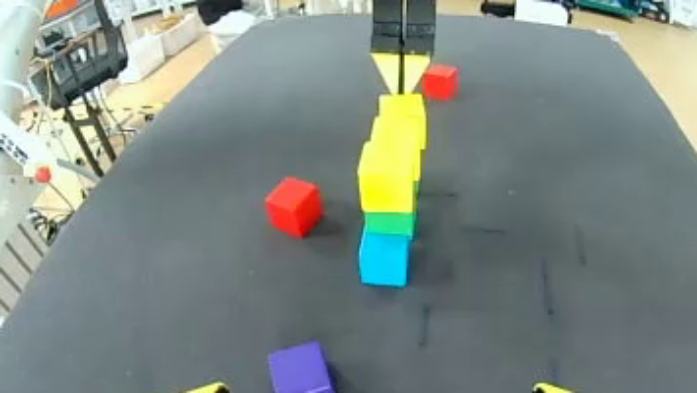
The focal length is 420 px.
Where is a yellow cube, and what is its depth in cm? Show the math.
Location: (385, 175)
Edge pixels: (386, 148), (386, 211)
Size in pixels = 211 − 148 = 63 px
Actual size ≈ 3.7 cm
Depth = focal length × actual size ÷ size in pixels = 420 × 3.7 ÷ 63 = 24.7 cm
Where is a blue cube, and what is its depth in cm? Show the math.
Location: (385, 250)
Edge pixels: (382, 283), (385, 234)
Size in pixels = √((385 − 382)² + (283 − 234)²) = 49 px
Actual size ≈ 3.3 cm
Depth = focal length × actual size ÷ size in pixels = 420 × 3.3 ÷ 49 = 28.3 cm
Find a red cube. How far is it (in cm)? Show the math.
Location: (293, 205)
Edge pixels: (271, 194), (319, 218)
Size in pixels = √((319 − 271)² + (218 − 194)²) = 54 px
Actual size ≈ 4.1 cm
Depth = focal length × actual size ÷ size in pixels = 420 × 4.1 ÷ 54 = 31.9 cm
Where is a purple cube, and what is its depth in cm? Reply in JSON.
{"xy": [297, 368], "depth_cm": 21.2}
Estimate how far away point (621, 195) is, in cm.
33.1
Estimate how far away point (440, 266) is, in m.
0.29
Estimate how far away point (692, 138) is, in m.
1.72
